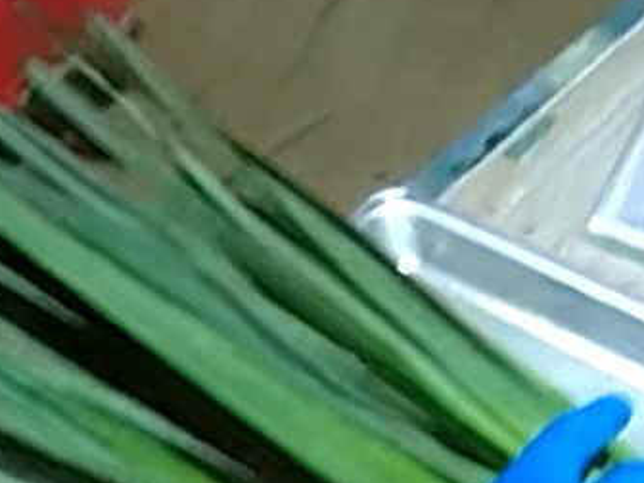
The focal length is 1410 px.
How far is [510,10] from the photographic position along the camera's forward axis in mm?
2164

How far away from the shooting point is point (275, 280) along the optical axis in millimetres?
537

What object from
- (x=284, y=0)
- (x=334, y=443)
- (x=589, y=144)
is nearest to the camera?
(x=334, y=443)

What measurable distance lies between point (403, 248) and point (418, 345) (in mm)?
74

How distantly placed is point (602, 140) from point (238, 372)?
39.7cm

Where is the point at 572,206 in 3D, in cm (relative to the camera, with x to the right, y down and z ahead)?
(13.8, -2.0, 77.6)

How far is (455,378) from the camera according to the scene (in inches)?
19.85

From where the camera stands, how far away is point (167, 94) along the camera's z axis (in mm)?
636

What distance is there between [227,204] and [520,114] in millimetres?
325

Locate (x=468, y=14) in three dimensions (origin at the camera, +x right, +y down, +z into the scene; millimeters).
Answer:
(226, -349, 2153)

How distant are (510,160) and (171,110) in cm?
24.8

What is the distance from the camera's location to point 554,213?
772mm

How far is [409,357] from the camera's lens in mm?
509

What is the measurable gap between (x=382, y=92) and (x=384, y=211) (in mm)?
1422

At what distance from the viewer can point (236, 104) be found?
75.37 inches

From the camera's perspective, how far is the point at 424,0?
7.171 feet

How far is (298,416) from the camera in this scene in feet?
1.536

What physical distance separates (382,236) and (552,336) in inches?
3.16

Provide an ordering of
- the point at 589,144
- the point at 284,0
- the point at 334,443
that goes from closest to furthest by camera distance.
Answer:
the point at 334,443, the point at 589,144, the point at 284,0

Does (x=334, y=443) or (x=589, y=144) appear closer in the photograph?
(x=334, y=443)

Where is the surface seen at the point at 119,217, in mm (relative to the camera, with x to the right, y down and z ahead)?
(-79, -9, 556)
